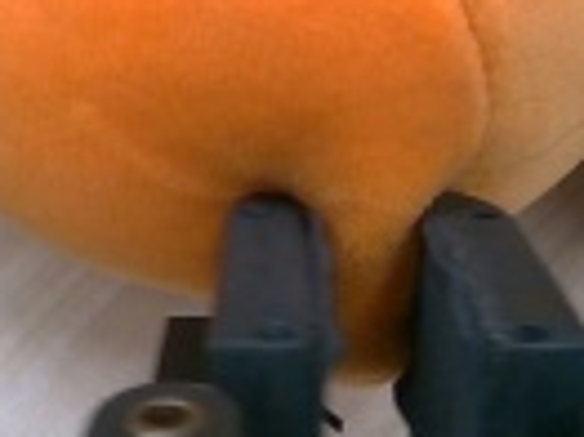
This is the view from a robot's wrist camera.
1. Say how far pixel (247, 220) is from pixel (95, 283). Use cm. No need to be exact.
around 7 cm
2. Range to pixel (95, 283), in cm? No need to be exact.
around 16 cm
3. How far is pixel (367, 202) from me, looking through this camera, in cm? No need to be exact.
around 9 cm
4. How much distance separates the camera from pixel (2, 144), in cm? No need to be exact.
around 11 cm
5. What depth would a depth sensor at the camera report for pixel (314, 149), in cm? No need to be exact.
around 9 cm
6. Find the distance between pixel (398, 198) and the camera. Use cm. No need to be exact.
around 9 cm
7. Depth estimate for pixel (247, 220), please. Use cm. No need to be exact.
around 9 cm
8. From where this photo was taken, how far away is pixel (439, 185), in cm? No need to be exact.
around 9 cm
